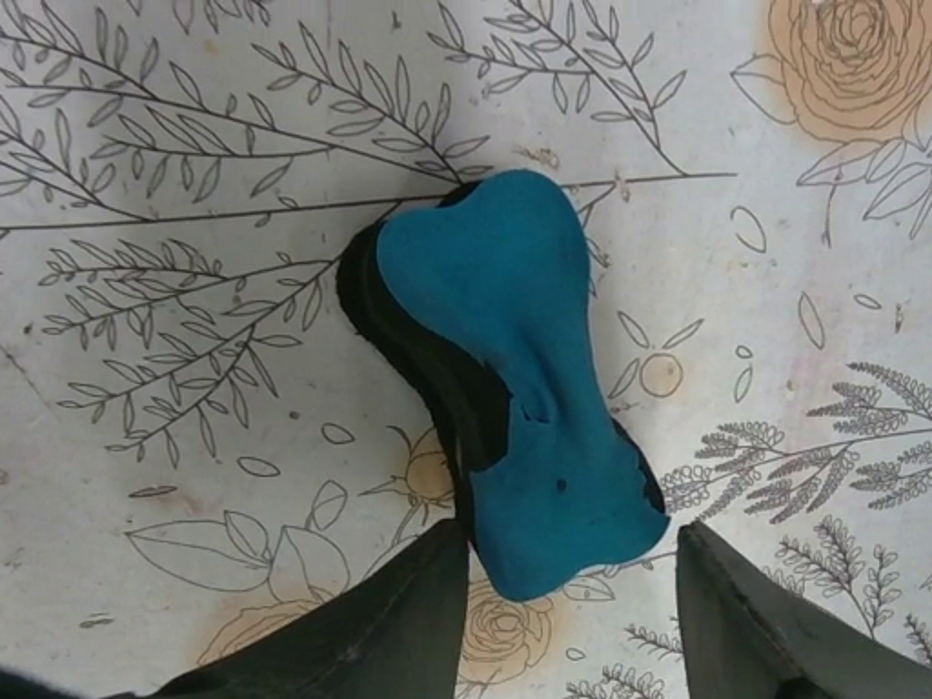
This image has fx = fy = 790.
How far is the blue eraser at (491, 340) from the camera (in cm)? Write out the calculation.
Actual size ≈ 7.0 cm
Opposite edges: (437, 205), (583, 570)
Apparent size = √((583 - 437)² + (570 - 205)²) = 393 px
Distance = focal length × actual size / apparent size = 790 × 7.0 / 393 = 14.1 cm
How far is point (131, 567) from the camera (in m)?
0.146
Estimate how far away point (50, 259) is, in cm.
12.8
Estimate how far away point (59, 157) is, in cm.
12.4
